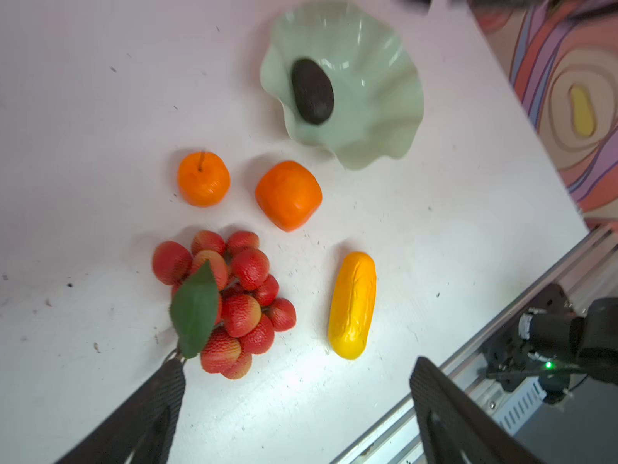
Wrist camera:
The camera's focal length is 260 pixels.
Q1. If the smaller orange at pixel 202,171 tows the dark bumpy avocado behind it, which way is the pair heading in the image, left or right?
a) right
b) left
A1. b)

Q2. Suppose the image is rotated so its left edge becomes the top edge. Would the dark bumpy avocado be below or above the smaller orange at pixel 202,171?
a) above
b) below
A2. b)

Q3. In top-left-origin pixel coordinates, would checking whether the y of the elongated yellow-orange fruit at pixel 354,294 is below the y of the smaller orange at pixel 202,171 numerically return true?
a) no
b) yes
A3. a)

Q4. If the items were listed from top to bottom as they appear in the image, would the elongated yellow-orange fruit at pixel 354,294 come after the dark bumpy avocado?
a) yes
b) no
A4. a)

